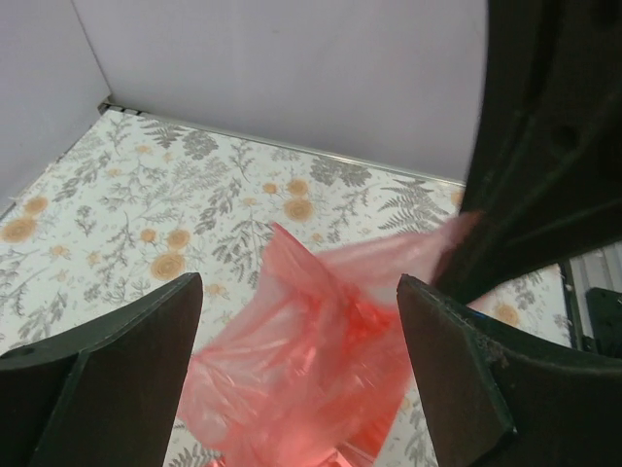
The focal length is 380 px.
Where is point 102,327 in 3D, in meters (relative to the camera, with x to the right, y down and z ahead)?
(-0.048, 0.021, 0.090)

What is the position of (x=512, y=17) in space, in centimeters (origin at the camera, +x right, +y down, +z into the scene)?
(6.3, -6.7, 11.4)

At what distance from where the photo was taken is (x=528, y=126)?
0.12 metres

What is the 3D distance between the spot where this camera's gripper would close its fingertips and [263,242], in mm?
338

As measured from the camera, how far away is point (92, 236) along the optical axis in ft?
1.56

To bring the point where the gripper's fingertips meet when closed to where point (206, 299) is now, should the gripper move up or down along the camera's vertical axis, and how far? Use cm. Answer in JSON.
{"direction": "down", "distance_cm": 5.3}

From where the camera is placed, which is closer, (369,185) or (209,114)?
(369,185)

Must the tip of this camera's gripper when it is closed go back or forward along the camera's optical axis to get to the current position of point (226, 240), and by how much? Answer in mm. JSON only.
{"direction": "forward", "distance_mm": 333}

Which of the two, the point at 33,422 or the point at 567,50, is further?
the point at 567,50

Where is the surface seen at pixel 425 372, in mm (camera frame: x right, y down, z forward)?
(38, 42, 117)

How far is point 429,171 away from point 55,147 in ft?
1.87

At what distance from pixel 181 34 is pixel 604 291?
650 mm

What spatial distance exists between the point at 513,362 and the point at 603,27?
0.09 metres

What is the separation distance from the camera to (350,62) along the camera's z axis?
0.51 m

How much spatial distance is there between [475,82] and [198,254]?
413mm

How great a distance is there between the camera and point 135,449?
0.304ft

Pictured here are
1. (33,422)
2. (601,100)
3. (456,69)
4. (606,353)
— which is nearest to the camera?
(33,422)

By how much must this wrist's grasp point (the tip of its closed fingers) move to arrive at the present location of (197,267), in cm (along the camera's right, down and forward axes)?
(-12.5, 1.8, 30.8)

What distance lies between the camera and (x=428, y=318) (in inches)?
4.53

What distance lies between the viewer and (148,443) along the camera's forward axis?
10.0cm

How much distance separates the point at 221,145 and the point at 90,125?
22.0 cm

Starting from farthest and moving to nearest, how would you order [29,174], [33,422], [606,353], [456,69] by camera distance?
[29,174] > [456,69] > [606,353] > [33,422]

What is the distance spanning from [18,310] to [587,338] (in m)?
0.64

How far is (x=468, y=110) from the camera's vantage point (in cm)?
51.5

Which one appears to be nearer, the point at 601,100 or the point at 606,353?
the point at 601,100

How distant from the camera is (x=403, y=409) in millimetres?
373

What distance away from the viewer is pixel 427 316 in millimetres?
116
